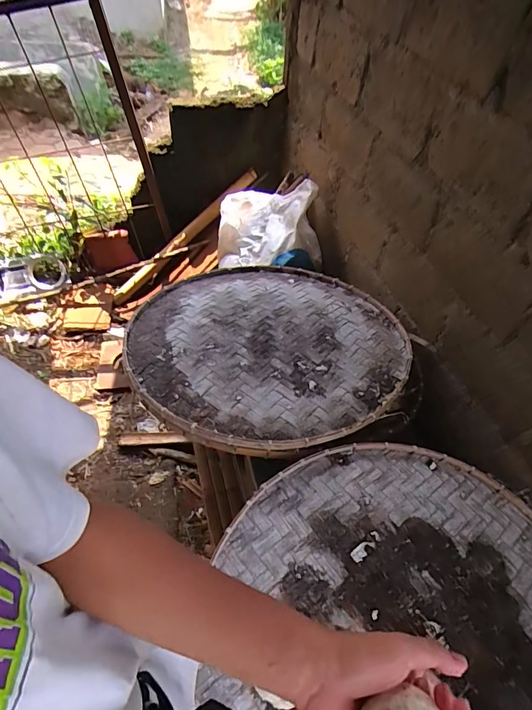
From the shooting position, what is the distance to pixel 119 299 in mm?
1822

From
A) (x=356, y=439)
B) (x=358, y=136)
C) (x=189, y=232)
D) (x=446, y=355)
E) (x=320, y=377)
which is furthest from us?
(x=189, y=232)

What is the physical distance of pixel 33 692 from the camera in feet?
0.699

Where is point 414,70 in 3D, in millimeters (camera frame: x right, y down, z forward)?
(330, -631, 927)

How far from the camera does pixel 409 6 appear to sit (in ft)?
2.963

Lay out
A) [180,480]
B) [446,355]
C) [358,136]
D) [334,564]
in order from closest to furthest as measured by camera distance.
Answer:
1. [334,564]
2. [446,355]
3. [358,136]
4. [180,480]

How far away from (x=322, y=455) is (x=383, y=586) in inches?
9.58

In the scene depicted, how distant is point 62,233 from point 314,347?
51.74 inches

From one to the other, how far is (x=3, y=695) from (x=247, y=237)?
1.481 meters

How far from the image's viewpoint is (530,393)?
0.843m

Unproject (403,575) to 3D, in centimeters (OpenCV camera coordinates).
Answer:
(23.6, 37.9, 71.5)

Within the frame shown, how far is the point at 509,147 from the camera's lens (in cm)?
76.2

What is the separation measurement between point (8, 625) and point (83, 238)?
1795mm

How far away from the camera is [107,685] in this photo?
0.295 meters

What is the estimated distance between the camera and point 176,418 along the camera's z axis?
0.840m

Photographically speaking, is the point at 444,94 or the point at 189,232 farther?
the point at 189,232

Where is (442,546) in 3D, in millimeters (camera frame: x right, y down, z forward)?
(319, 346, 753)

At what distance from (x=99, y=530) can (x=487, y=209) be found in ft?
2.890

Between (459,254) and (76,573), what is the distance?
931mm

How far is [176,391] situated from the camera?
0.907 metres

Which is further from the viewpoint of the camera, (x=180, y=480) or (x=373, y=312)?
(x=180, y=480)

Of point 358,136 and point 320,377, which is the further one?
point 358,136

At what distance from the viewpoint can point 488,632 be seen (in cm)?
67.8
